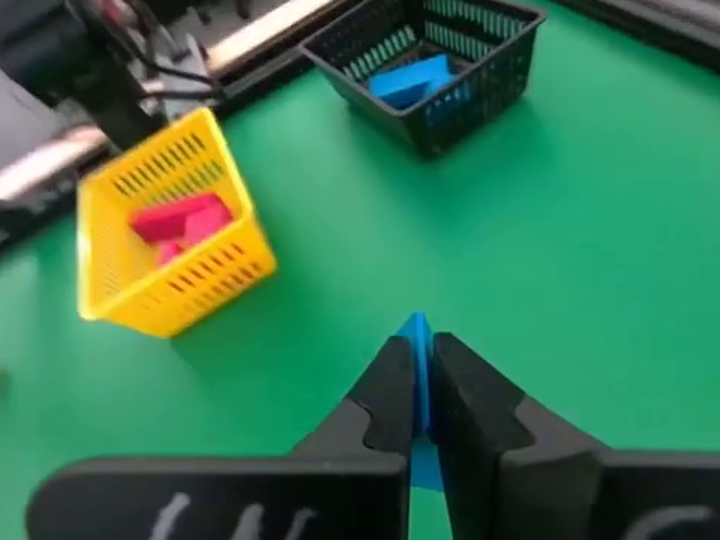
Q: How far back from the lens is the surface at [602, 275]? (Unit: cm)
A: 23.9 cm.
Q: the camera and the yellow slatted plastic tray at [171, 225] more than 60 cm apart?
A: No.
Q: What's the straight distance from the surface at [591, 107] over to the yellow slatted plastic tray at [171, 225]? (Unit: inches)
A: Just about 11.7 in.
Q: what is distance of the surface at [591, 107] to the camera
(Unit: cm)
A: The camera is 30.4 cm from the surface at [591, 107].
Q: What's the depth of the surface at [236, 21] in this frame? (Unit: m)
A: Somewhere near 2.793 m.
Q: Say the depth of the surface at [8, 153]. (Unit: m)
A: The camera is 2.532 m from the surface at [8, 153].
